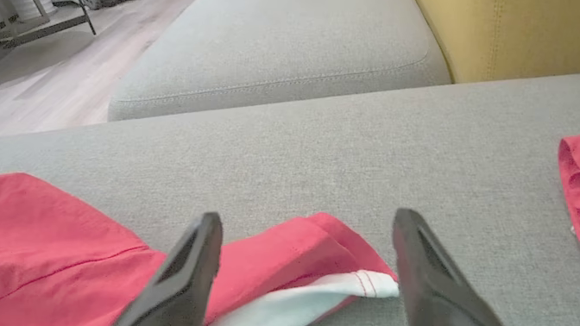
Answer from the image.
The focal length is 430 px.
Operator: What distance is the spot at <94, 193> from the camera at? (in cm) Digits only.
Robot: 38
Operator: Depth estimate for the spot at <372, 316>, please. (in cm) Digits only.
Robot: 23
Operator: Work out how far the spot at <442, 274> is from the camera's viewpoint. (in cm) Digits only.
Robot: 9
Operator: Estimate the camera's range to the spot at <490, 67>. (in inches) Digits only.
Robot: 22
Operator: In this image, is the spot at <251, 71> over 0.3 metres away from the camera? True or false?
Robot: True
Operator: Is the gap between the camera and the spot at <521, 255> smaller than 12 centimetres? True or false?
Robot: False
